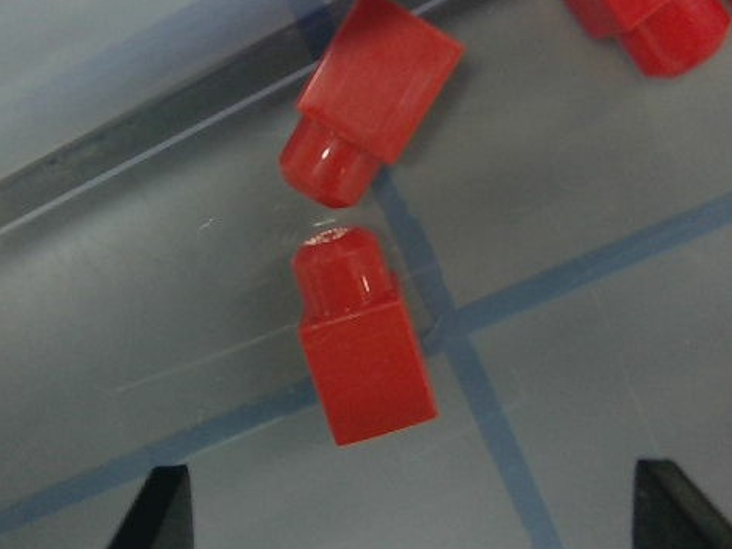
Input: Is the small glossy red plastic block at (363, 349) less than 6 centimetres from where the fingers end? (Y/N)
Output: Y
